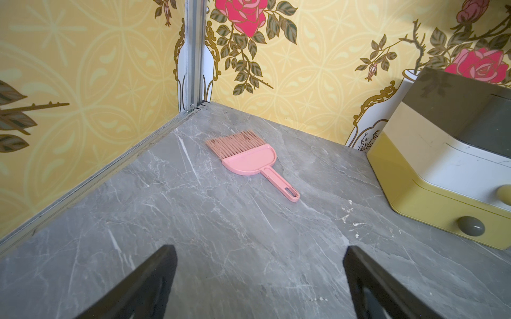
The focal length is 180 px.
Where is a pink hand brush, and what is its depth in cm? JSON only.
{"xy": [247, 156], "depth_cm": 35.8}
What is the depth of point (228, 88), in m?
0.526
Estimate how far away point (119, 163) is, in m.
0.309
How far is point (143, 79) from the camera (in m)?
0.345
